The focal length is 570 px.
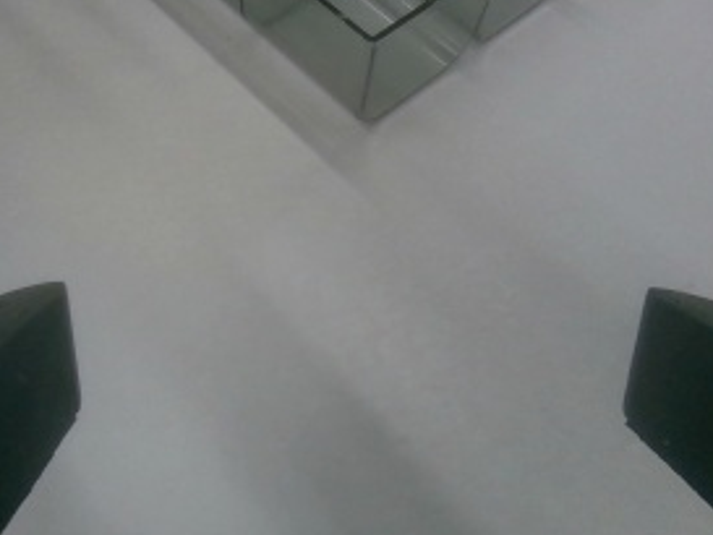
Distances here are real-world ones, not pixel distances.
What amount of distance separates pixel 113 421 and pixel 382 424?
75mm

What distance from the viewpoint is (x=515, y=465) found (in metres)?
0.161

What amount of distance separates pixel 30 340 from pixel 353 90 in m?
0.141

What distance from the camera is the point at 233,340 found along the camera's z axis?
0.540 ft

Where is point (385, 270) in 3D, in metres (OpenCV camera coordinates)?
(0.008, 0.001, 0.181)

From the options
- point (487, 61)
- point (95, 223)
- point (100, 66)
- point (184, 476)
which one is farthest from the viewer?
point (487, 61)

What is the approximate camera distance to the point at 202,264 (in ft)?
0.568

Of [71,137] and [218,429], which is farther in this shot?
[71,137]

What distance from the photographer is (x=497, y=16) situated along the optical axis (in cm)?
21.7

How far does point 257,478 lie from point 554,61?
0.616 ft

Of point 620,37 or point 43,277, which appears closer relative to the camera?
point 43,277

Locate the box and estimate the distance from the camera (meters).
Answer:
[374,56], 0.165 meters

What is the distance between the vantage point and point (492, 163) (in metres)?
0.203

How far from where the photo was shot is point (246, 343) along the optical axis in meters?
0.165

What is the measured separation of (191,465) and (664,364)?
0.115 metres

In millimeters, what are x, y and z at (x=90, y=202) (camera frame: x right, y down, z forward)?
(-87, -21, 177)

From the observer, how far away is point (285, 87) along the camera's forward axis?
0.206 metres

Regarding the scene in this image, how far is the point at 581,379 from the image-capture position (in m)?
0.174
